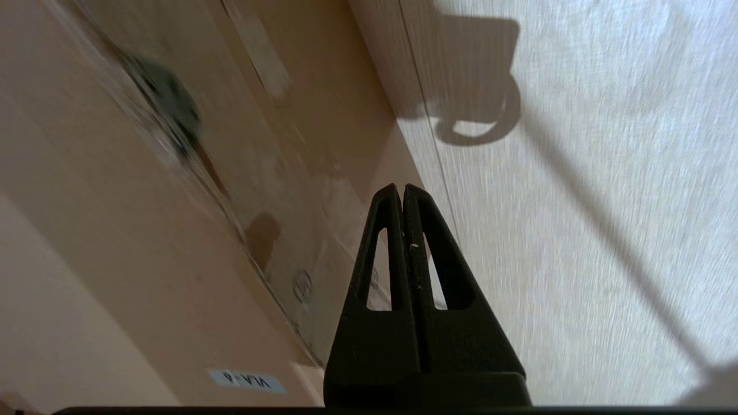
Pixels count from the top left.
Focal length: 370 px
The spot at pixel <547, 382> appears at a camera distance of 38 centimeters.
